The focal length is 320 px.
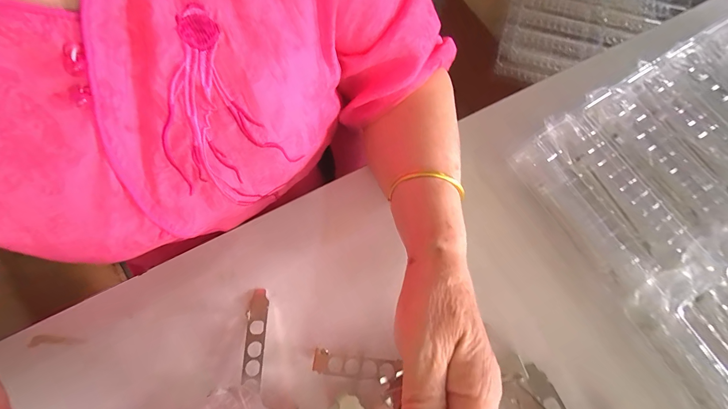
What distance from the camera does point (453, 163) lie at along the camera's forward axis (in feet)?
0.92

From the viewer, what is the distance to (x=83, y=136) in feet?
0.61

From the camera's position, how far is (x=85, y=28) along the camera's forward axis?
15.5 centimetres

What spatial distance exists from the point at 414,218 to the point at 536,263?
16.0cm

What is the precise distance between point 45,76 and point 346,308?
26.6cm

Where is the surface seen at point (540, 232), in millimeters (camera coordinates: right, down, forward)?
(183, 29, 333)

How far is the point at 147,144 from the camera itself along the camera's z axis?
0.681 feet

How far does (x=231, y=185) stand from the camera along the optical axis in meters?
0.24

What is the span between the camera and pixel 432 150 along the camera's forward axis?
278 mm

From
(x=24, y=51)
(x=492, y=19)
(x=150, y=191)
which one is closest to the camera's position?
(x=24, y=51)

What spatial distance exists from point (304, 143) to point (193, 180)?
87 millimetres

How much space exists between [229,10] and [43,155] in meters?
0.13

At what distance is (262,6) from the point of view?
7.15 inches

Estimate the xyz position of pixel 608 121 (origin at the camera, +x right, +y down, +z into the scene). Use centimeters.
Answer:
(25.2, -8.5, 33.1)

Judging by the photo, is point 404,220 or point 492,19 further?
point 492,19

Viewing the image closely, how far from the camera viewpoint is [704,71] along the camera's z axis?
33.0cm

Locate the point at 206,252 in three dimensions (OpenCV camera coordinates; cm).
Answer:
(-16.2, 4.9, 33.1)

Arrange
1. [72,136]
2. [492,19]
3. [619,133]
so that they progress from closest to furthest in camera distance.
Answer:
[72,136], [619,133], [492,19]

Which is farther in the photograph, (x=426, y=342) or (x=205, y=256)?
(x=205, y=256)

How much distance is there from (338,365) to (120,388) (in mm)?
204

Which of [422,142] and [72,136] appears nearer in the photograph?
[72,136]

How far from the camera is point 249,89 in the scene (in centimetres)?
20.5

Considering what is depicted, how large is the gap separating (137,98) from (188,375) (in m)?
0.25
